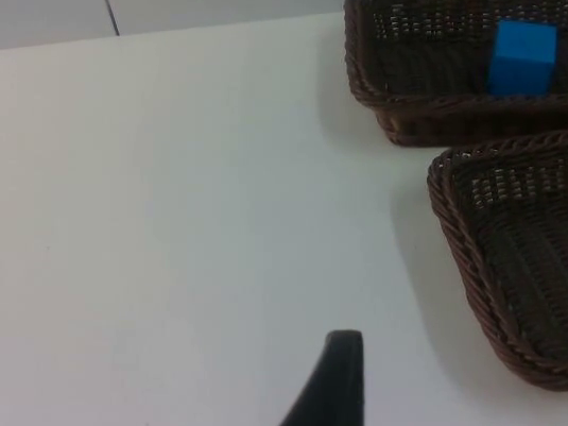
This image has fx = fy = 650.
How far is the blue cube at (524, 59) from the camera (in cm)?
52.6
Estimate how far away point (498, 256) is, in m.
0.478
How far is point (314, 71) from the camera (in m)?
0.650
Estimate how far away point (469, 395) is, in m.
0.423
